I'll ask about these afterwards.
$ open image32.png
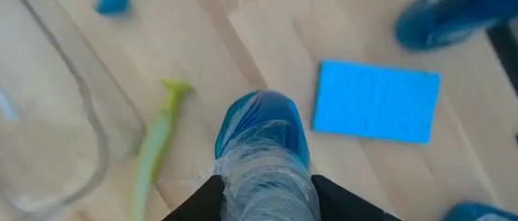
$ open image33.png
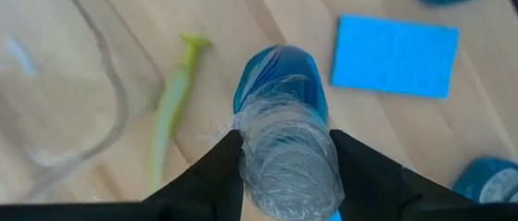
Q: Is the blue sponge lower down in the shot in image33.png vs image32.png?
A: no
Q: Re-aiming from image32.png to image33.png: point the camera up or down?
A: down
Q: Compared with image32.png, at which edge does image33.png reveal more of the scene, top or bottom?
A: bottom
